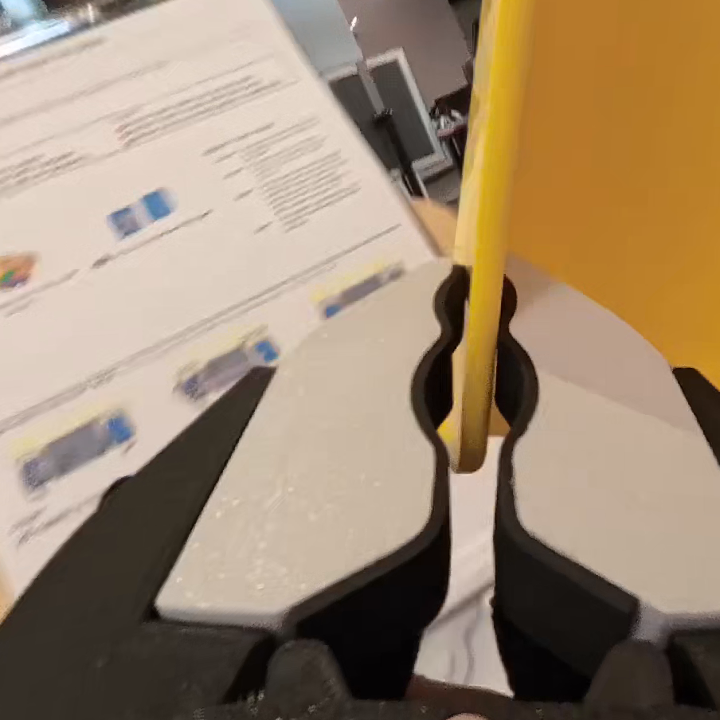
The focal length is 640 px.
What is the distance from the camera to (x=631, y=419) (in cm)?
8.1

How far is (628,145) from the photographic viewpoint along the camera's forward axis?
176 millimetres

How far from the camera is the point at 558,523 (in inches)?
2.77

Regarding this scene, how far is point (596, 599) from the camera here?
0.063 m

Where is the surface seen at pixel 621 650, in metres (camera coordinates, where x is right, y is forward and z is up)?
(0.025, 0.058, -0.027)

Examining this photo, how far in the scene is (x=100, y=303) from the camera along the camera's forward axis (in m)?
0.405

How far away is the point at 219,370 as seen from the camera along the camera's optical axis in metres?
0.390

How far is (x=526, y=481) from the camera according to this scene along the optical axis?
76 millimetres

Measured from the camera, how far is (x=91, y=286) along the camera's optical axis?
40.9cm

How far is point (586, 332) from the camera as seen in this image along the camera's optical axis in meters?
0.097
